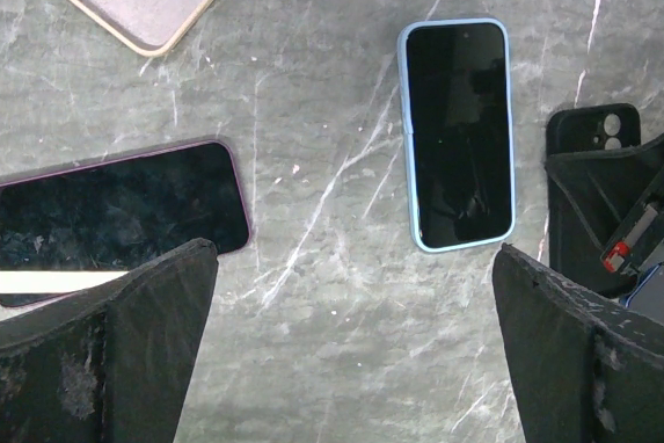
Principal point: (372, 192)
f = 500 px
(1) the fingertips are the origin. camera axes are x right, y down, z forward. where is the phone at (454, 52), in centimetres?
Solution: 5.9, -10.8, 17.4
